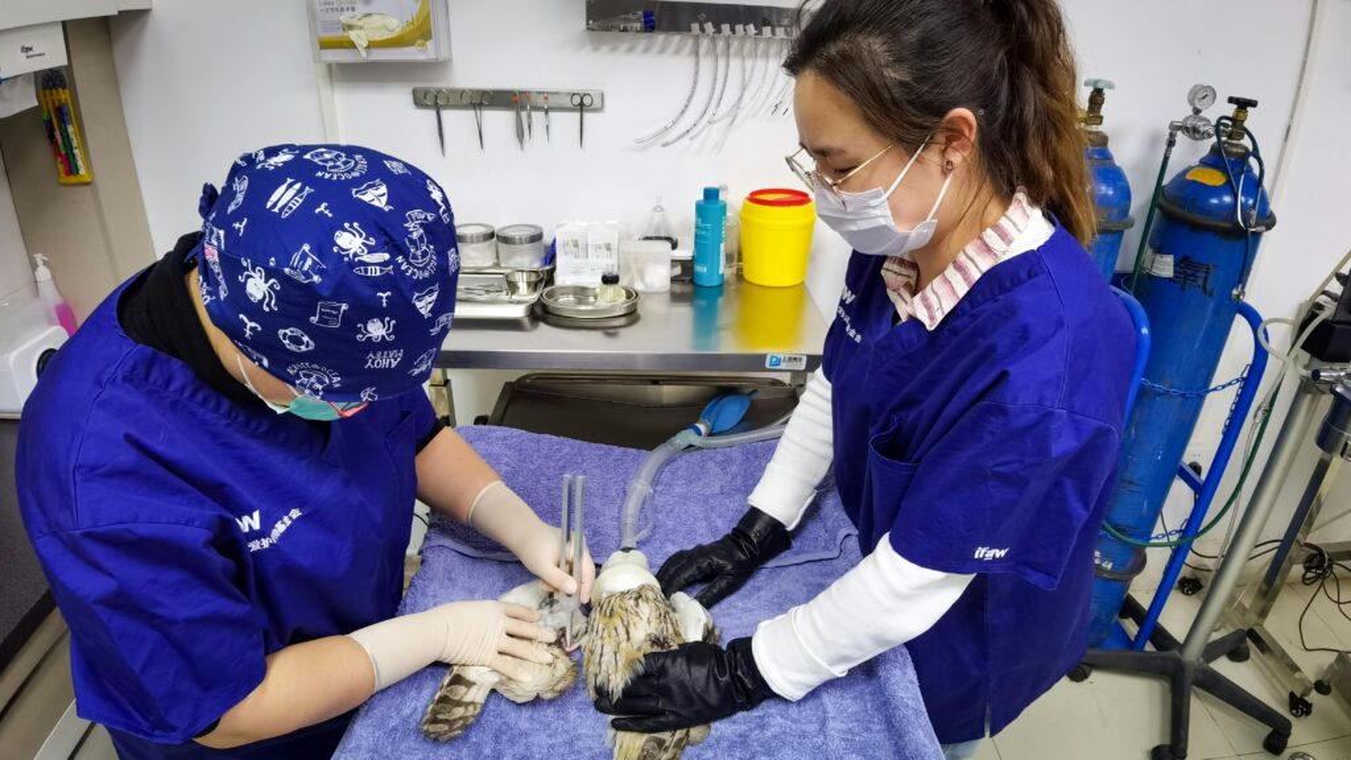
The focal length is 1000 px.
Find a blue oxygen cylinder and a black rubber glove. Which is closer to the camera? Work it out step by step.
Blue oxygen cylinder: at (1180, 341), depth ~ 205.9 cm
Black rubber glove: at (688, 689), depth ~ 113.9 cm
Compare the depths: 113.9 < 205.9
Closer: black rubber glove
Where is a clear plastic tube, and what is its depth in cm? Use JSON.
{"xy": [661, 459], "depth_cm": 159.8}
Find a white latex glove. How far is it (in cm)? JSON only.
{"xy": [457, 640], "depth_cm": 118.0}
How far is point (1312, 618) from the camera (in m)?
2.572
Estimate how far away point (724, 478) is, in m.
1.580
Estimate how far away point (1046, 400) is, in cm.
103.5
